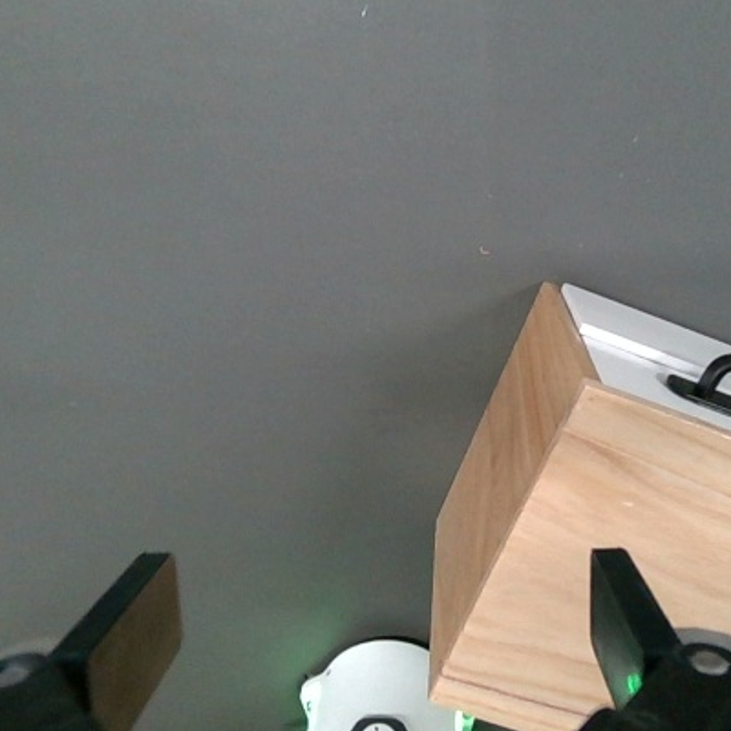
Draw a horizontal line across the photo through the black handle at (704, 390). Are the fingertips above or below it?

Below.

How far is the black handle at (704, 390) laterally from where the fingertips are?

Right: 183 mm.

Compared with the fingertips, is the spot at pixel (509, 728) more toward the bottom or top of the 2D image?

Bottom.

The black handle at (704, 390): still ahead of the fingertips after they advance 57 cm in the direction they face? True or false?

False.

